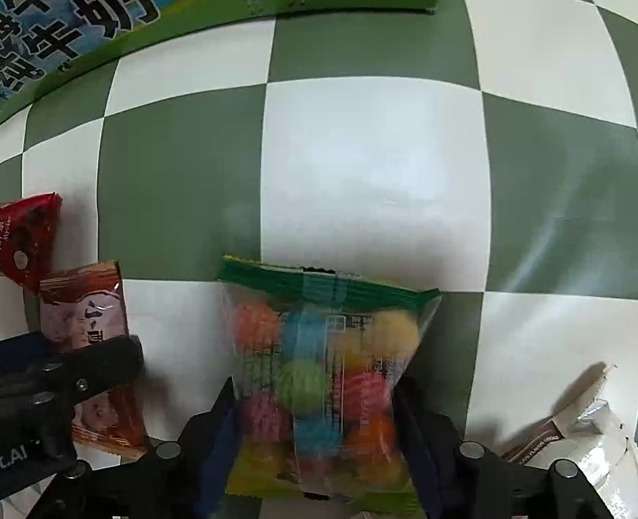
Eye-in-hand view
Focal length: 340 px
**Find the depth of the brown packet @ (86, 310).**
It's roughly 11.6 cm from the lens.

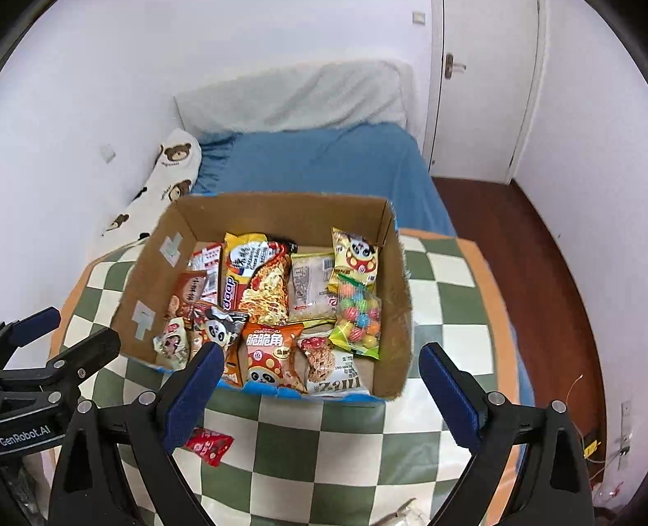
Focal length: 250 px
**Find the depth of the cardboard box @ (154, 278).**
It's roughly 31.9 cm from the lens.

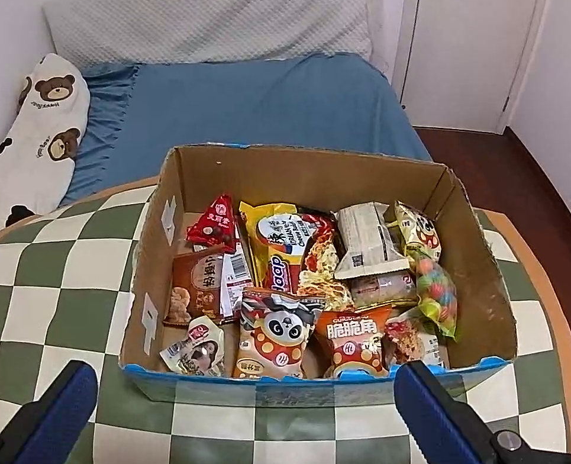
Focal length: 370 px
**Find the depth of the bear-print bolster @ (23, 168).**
It's roughly 96.2 cm from the lens.

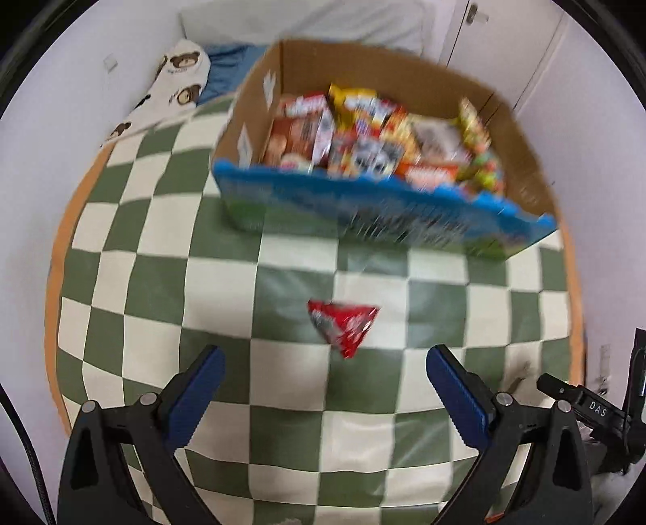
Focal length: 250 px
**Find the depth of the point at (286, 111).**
It's roughly 28.8 cm from the lens.

